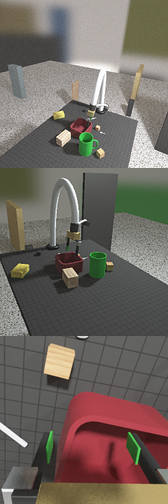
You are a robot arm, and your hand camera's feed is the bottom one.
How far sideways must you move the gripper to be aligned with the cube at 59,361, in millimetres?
33 mm to the left

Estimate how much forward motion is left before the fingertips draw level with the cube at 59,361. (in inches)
Roughly 1.3 in

